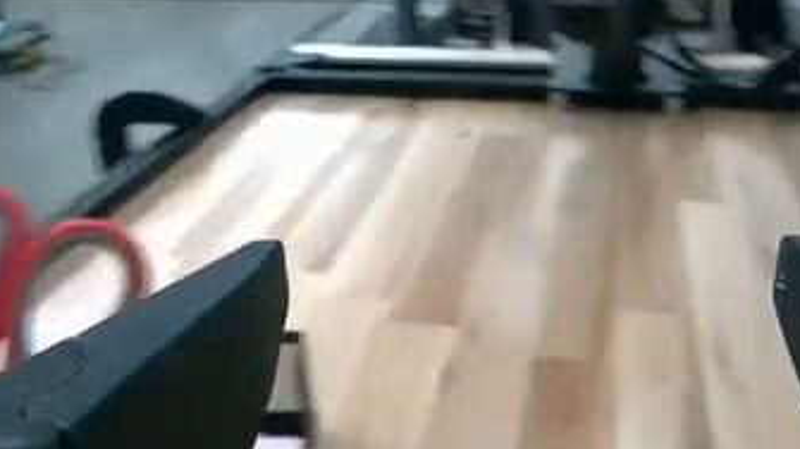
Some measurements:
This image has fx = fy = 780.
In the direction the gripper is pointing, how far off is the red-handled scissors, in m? about 0.119 m
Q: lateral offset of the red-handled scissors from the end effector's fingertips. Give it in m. left 0.150 m
